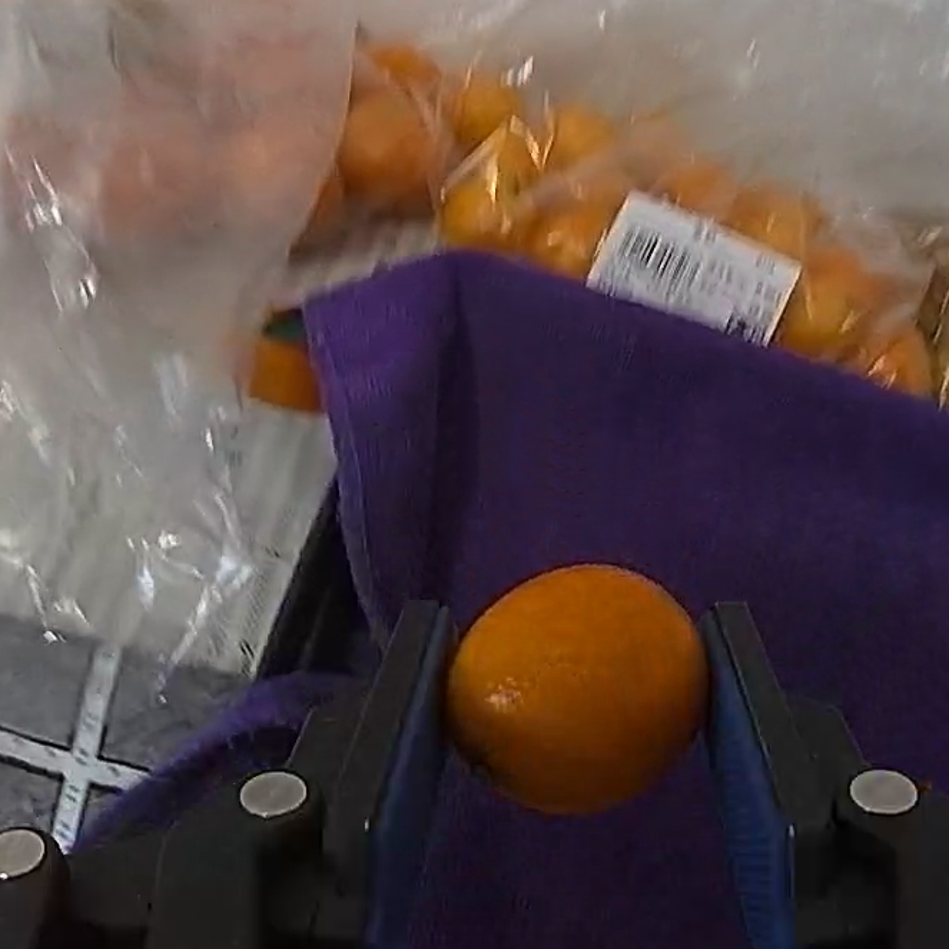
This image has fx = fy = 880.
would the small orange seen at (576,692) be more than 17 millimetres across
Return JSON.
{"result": true}
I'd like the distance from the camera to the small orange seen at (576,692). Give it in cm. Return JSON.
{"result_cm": 9.7}
